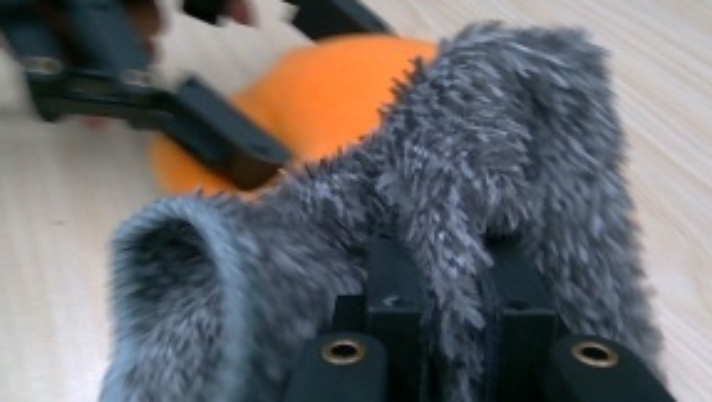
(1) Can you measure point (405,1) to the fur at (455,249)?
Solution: 30 cm
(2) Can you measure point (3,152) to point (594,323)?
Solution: 28 cm
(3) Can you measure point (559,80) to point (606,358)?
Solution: 5 cm
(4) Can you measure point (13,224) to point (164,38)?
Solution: 15 cm
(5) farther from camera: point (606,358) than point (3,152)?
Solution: No
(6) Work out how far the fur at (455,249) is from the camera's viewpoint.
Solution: 8 cm
